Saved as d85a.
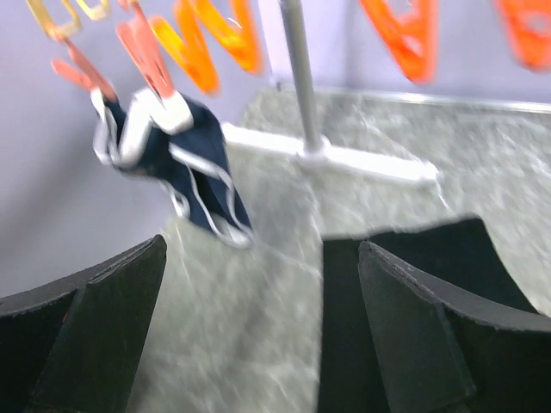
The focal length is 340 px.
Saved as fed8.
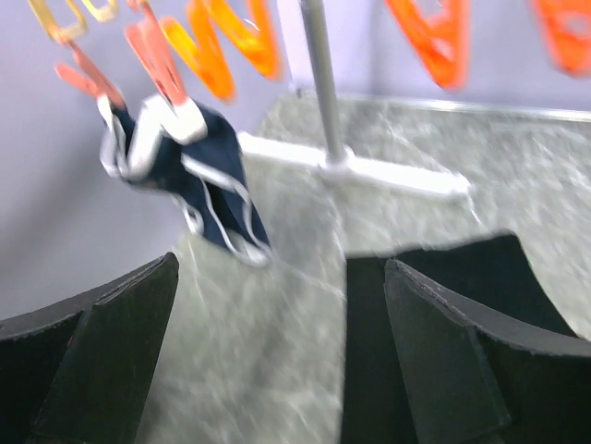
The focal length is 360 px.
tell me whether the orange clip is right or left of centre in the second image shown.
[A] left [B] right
B
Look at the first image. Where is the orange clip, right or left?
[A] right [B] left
A
